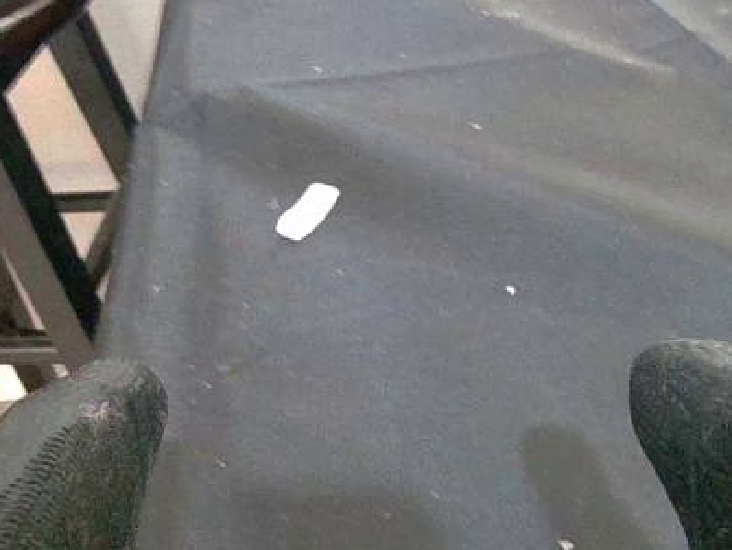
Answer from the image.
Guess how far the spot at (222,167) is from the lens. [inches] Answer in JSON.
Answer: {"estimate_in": 9.0}
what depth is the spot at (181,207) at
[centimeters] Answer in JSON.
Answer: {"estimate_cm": 21.4}
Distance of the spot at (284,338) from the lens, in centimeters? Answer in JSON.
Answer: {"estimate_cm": 17.7}
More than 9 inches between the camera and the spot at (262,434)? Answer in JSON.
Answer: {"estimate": false}
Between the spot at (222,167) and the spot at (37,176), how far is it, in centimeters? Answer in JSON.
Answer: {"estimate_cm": 29.9}
